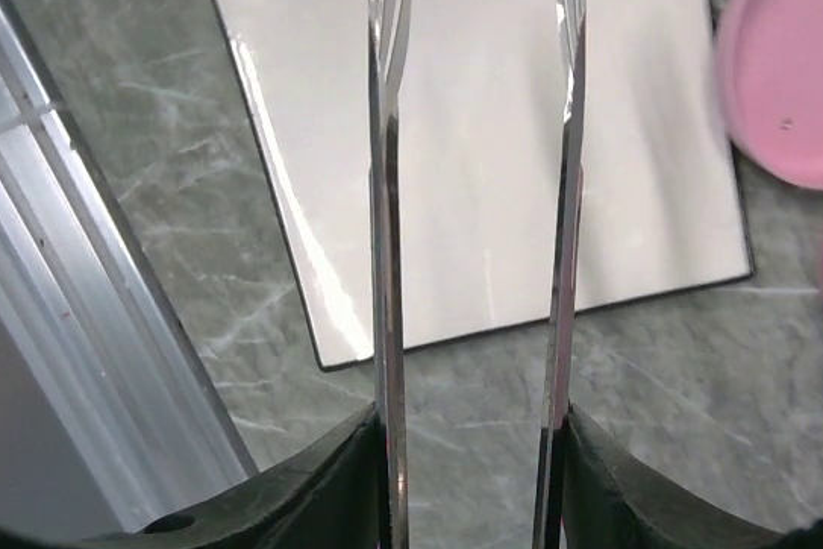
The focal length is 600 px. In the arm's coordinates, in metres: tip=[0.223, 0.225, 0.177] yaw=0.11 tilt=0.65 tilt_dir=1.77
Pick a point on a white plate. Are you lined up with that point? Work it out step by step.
White plate: at (484, 90)
Where the gripper would land if it went straight down: (506, 309)
Error right in the picture: about -0.011 m
Error up in the picture: about 0.102 m
Picture right, in the arm's axes = (cos(yaw), sin(yaw)) = (cos(0.11), sin(0.11)) = (0.994, 0.110)
Picture up, in the arm's axes = (-sin(yaw), cos(yaw)) = (-0.110, 0.994)
Move = error right * picture right + error up * picture up = -0.011 * (0.994, 0.110) + 0.102 * (-0.110, 0.994) = (-0.022, 0.100) m
Goal = tip + move = (0.223, 0.225) + (-0.022, 0.100) = (0.201, 0.325) m
Distance to move = sqrt((-0.022)^2 + 0.100^2) = 0.102 m
Lined up (within 0.02 m)? 0.102 >= 0.02, so no
